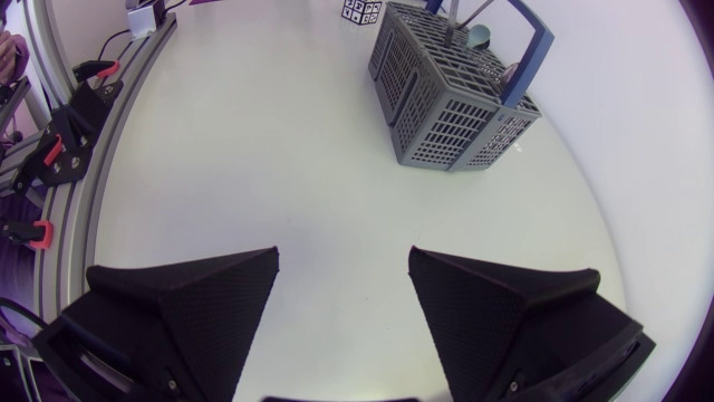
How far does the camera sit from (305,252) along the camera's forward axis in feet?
0.702

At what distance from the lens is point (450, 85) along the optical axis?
0.610ft

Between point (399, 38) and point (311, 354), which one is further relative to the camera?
point (399, 38)

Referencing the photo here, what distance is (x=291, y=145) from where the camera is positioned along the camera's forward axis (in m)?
0.271

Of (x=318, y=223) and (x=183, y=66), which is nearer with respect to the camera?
(x=318, y=223)

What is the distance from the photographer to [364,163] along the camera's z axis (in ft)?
0.911

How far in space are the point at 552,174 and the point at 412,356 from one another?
424 millimetres

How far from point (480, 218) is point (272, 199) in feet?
0.771

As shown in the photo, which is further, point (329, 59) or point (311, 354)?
point (329, 59)

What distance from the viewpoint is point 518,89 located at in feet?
0.590

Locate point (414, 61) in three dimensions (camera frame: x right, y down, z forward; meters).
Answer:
(0.072, -0.135, 0.240)

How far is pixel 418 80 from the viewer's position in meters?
0.230

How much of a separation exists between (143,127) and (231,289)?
30.5cm

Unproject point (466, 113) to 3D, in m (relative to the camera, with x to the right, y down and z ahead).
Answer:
(0.112, -0.070, 0.211)

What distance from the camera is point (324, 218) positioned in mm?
234

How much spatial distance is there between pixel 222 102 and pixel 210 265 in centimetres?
28.4

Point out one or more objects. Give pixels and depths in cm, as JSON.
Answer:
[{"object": "basket", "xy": [453, 95], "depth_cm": 19.2}]

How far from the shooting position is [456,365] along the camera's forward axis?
0.060 m
